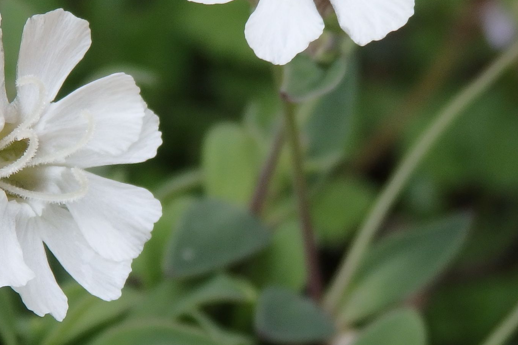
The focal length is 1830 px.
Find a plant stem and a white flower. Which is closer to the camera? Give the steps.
Plant stem: pixel (413, 165), depth ≈ 19.7 cm
White flower: pixel (43, 162), depth ≈ 15.0 cm
Depths: 15.0 < 19.7
Closer to the camera: white flower
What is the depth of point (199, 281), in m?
0.189
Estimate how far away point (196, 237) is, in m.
0.184
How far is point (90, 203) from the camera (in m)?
0.153
